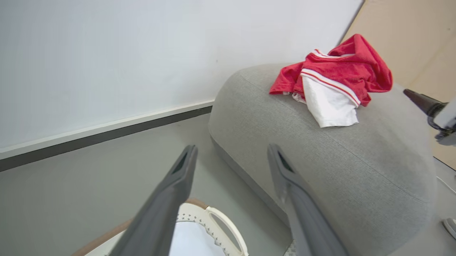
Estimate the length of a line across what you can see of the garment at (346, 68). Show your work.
Real span ≈ 19.3 cm
Edge pixels: (308, 107), (370, 45)
Apparent span = √((370 − 308)² + (107 − 45)²) = 88 px
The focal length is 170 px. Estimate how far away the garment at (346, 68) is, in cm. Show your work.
Distance = focal length × real span / apparent span = 170 × 19.3 / 88 = 37.3 cm
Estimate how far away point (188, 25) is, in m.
0.530
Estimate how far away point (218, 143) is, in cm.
56.2
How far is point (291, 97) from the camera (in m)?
0.404
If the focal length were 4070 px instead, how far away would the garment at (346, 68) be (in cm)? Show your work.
Distance = focal length × real span / apparent span = 4070 × 19.3 / 88 = 892.6 cm
